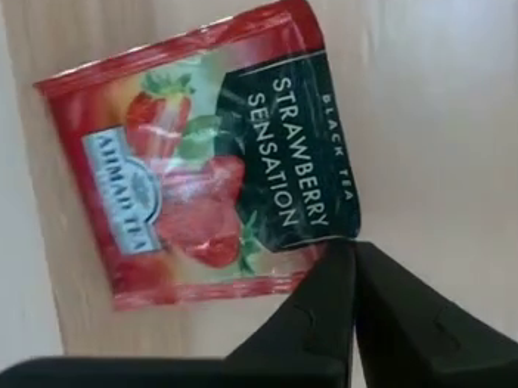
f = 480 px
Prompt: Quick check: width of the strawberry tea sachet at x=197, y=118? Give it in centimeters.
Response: 6.7

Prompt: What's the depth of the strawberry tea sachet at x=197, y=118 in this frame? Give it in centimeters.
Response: 11.1

